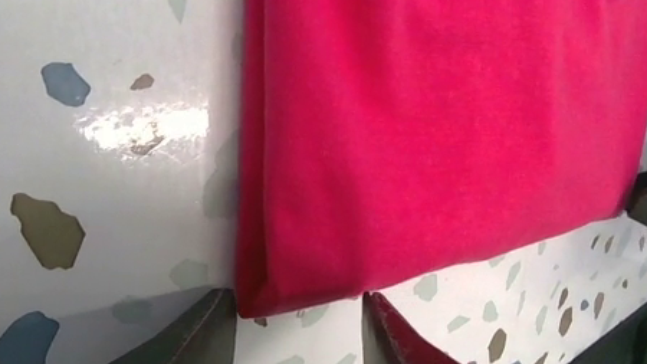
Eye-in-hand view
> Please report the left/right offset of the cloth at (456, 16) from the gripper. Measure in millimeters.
45 mm to the right
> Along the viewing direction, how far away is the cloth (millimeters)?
157 mm
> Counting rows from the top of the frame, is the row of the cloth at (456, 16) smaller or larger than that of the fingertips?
smaller
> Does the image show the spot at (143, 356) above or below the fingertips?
below
